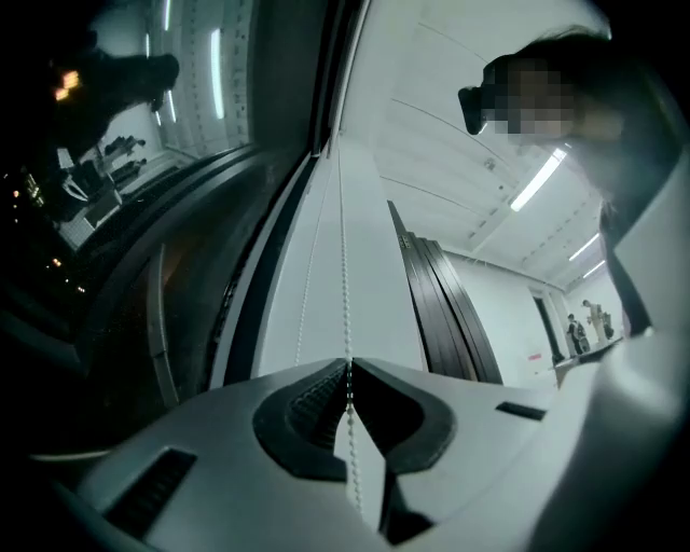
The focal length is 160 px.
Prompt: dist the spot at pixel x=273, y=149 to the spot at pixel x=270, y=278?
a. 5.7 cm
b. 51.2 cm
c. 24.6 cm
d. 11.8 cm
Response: c

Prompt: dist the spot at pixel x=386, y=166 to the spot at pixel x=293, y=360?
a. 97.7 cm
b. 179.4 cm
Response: b

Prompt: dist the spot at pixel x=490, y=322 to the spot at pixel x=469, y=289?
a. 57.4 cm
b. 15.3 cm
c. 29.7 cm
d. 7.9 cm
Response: a

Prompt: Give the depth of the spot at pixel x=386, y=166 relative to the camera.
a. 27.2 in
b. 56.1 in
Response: b

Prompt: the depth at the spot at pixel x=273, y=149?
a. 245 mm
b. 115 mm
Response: a

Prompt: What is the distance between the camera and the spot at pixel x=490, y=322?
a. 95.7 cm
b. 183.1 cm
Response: b

